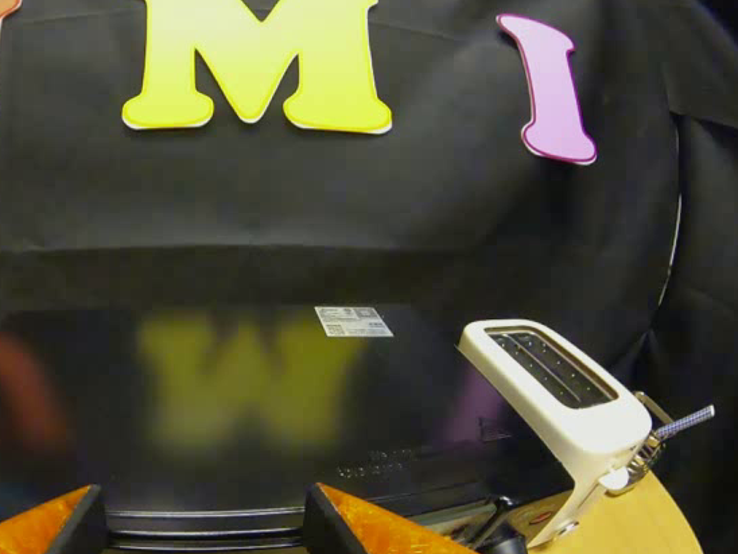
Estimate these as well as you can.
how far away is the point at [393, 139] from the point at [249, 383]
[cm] 46.5 cm
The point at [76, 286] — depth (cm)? 46.3 cm
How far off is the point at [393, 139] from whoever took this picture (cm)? 56.2 cm
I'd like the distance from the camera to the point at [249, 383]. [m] 0.193 m
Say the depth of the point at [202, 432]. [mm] 154 mm
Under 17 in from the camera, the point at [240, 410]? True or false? true
